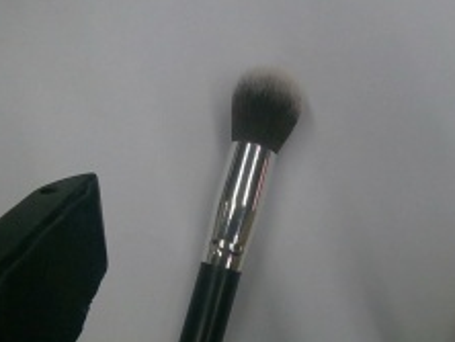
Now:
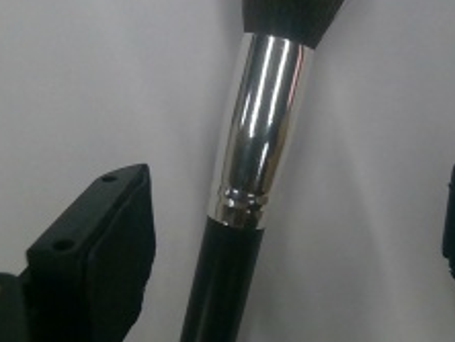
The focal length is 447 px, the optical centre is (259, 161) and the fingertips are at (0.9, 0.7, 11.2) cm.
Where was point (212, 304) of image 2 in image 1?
[200, 328]
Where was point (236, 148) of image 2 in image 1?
[223, 213]
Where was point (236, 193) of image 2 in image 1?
[222, 245]
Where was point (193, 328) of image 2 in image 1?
out of view
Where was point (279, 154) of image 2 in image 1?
[253, 218]
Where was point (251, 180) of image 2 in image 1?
[233, 235]
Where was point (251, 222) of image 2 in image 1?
[232, 264]
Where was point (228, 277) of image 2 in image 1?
[214, 306]
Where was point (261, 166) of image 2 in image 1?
[239, 225]
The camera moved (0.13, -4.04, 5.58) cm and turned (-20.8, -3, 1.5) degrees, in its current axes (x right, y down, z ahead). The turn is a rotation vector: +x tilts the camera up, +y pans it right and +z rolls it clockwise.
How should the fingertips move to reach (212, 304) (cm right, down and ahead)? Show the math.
Match in image 1: (200, 328)
Lens distortion: small
With the camera's turn undone = (200, 328) rotated by (20.8, 3, -1.5) degrees = (229, 159)
Disparity in y = 159 - 304 = -145 px
Pixels from centre = 159 - 161 = -2 px
Depth = (focal length × move down - pixels from centre × move ahead) / disparity = (447 × (-4.04) - (-2) × 5.58) / (-145) = (-1805.88 - (-11.16)) / (-145) = -1794.72 / (-145) = 12.4 cm
Right of the camera = (x - centre x) × depth / focal length = (212 - 259) × 12.4 / 447 = -1.3 cm
Down from the camera = (y - centre y) × depth / focal length = (304 - 161) × 12.4 / 447 = 4.0 cm
From the fingertips = (right, down, depth) - fingertips = (-1.3, 4.0, 12.4) - (0.9, 0.7, 11.2) = (-2.2, 3.3, 1.2) cm
Is that point where the fingertips would close? no
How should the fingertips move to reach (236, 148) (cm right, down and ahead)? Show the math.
Match in image 1: (223, 213)
Lens distortion: small
With the camera's turn undone = (223, 213) rotated by (20.8, 3, -1.5) degrees = (245, 49)
Disparity in y = 49 - 148 = -99 px
Pixels from centre = 49 - 161 = -112 px
Depth = (focal length × move down - pixels from centre × move ahead) / disparity = (447 × (-4.04) - (-112) × 5.58) / (-99) = (-1805.88 - (-624.96)) / (-99) = -1180.92 / (-99) = 11.9 cm
Right of the camera = (x - centre x) × depth / focal length = (236 - 259) × 11.9 / 447 = -0.6 cm
Down from the camera = (y - centre y) × depth / focal length = (148 - 161) × 11.9 / 447 = -0.3 cm
From the fingertips = (right, down, depth) - fingertips = (-0.6, -0.3, 11.9) - (0.9, 0.7, 11.2) = (-1.5, -1.0, 0.7) cm
Is that point where the fingertips would close? maybe
